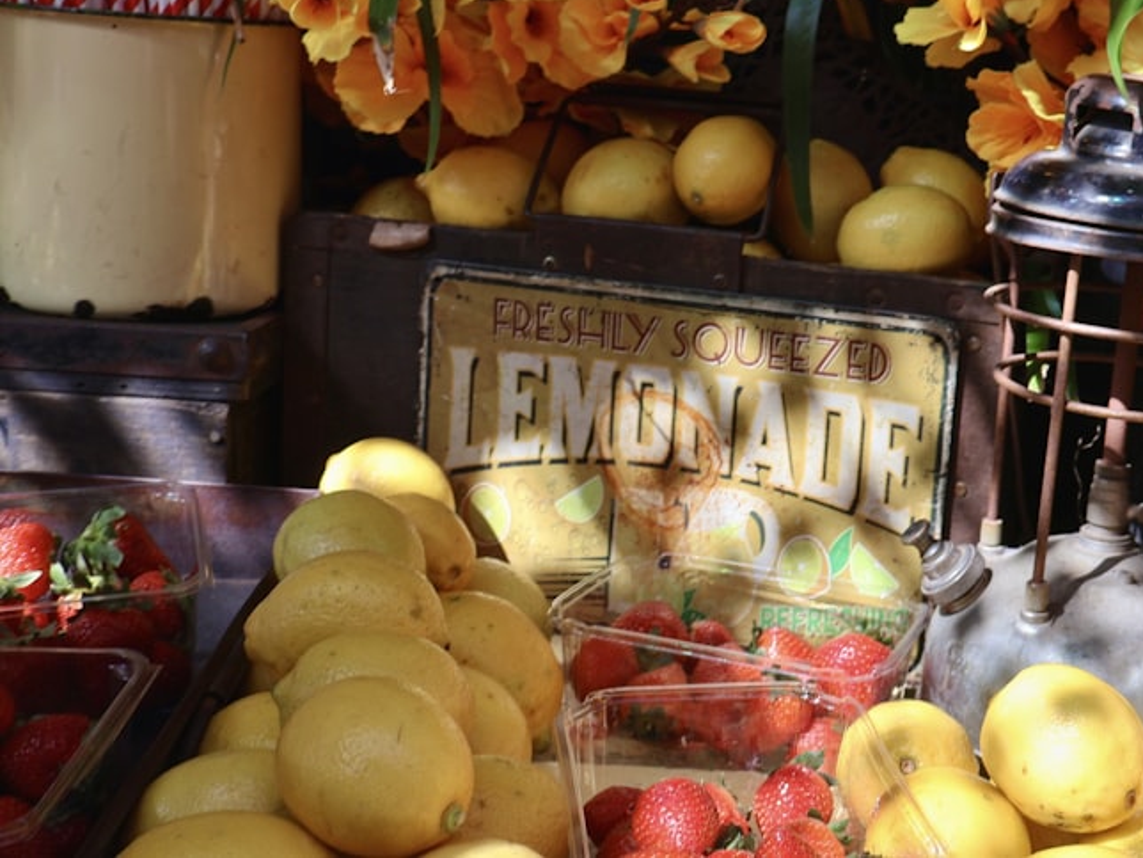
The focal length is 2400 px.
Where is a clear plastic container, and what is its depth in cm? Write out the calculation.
Position in the image: (742, 619)
Endpoints: (558, 597), (920, 643)
Span in the image = √((920 − 558)² + (643 − 597)²) = 365 px
Actual span ≈ 15.4 cm
Distance = focal length × actual span / span in the image = 2400 × 15.4 / 365 = 101.3 cm
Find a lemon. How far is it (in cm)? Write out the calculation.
Position in the image: (339, 606)
Endpoints: (242, 627), (435, 588)
Span in the image = √((435 − 242)² + (627 − 588)²) = 197 px
Actual span ≈ 7.3 cm
Distance = focal length × actual span / span in the image = 2400 × 7.3 / 197 = 88.9 cm
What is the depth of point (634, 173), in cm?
112.4
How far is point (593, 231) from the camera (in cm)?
111.3
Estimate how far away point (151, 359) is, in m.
1.09
